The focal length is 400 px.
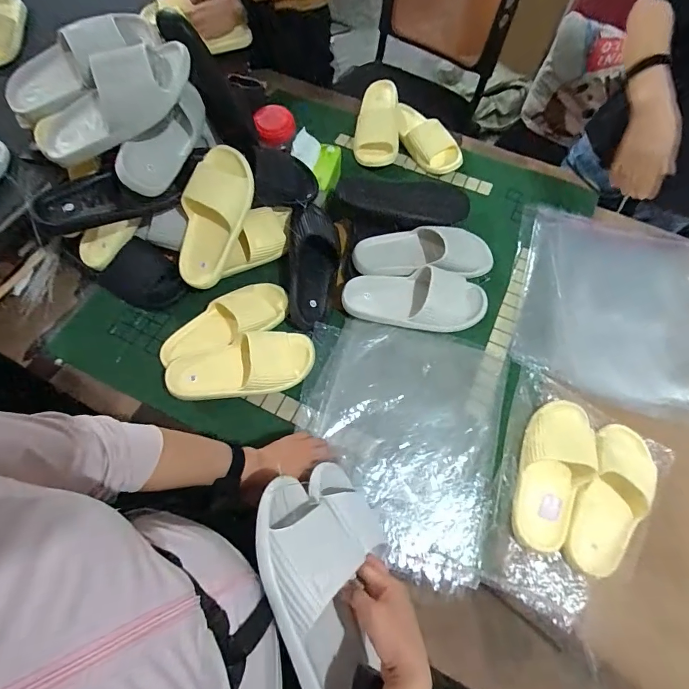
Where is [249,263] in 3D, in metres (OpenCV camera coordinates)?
(-0.187, -0.161, 0.797)

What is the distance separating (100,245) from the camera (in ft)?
2.444

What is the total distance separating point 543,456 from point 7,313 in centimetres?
98.0

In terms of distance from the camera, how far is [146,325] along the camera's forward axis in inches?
29.92

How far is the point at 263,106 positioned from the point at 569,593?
989mm

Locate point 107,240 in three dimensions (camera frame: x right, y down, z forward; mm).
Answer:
(-436, -191, 742)

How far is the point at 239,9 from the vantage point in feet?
2.917

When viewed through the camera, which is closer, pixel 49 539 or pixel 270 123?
pixel 49 539

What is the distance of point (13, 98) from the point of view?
650 millimetres

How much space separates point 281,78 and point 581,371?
0.969 meters

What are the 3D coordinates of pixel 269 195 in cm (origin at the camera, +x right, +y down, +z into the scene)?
(-14.1, -28.0, 75.9)

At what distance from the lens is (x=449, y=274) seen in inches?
30.36

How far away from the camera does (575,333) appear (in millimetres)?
769

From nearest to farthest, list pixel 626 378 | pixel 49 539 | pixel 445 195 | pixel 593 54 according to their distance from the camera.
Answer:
pixel 49 539
pixel 626 378
pixel 445 195
pixel 593 54

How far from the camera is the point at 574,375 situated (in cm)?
73.7

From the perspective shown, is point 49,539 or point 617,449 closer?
point 49,539

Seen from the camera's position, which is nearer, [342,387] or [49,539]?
[49,539]

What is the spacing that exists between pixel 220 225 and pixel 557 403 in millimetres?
668

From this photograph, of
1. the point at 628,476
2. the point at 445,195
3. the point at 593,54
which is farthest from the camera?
the point at 593,54

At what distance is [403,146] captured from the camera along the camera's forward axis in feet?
3.045

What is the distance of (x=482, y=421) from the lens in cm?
68.7

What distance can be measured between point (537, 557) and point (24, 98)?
3.561 feet

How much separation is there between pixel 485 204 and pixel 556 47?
669mm
